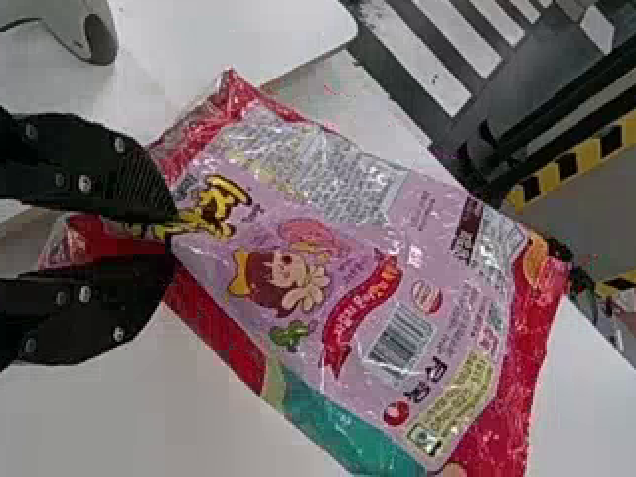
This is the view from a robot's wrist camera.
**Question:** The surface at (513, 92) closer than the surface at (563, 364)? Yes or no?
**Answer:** no

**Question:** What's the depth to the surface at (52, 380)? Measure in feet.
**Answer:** 0.9

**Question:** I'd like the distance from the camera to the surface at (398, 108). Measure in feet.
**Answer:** 6.6

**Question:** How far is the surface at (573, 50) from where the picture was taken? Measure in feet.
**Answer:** 14.7

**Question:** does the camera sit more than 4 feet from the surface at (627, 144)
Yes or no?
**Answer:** yes

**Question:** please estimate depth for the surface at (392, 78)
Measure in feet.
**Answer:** 6.9

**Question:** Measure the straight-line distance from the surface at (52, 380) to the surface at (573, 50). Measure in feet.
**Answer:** 17.9

